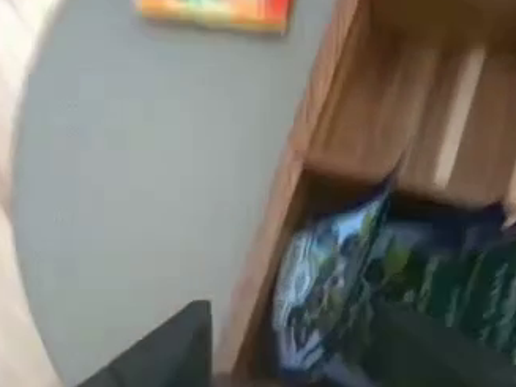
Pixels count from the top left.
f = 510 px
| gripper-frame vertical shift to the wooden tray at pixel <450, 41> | up by 5.6 cm |
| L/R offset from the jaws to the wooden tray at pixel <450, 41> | right by 7.3 cm |
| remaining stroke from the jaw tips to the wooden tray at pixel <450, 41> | 13.2 cm |
